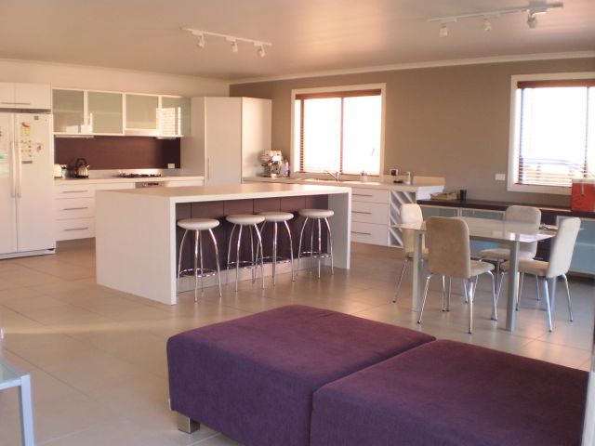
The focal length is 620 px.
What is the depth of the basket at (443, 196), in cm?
748.4
